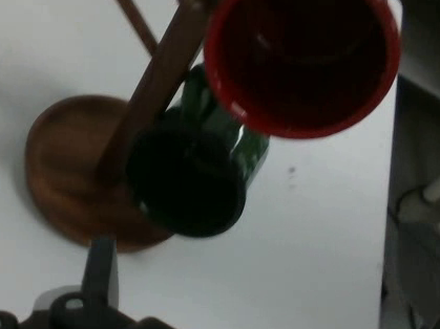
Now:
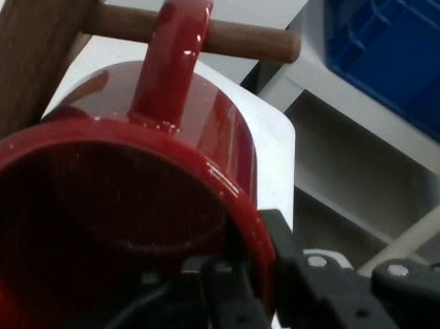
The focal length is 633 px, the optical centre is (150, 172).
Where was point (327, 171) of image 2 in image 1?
[435, 60]
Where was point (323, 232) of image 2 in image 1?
[430, 123]
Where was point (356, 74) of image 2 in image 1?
out of view
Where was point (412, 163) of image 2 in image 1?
out of view
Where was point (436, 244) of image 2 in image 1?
out of view
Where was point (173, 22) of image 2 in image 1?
out of view
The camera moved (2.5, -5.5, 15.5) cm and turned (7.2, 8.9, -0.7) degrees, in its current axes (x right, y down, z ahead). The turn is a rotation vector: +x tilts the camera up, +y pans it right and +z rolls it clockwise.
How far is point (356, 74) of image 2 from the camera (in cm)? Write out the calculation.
In image 1: out of view, so can't triangulate
Depth by eye ≈ 111.5 cm
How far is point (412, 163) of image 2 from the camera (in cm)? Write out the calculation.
In image 1: out of view, so can't triangulate
Depth by eye ≈ 165.0 cm
